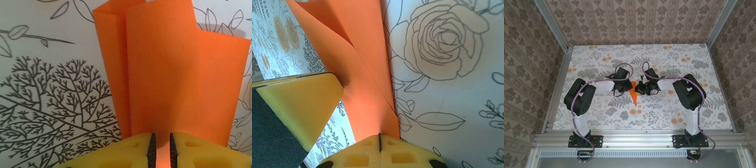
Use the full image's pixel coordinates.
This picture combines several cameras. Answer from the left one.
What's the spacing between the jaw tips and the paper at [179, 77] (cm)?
2.8
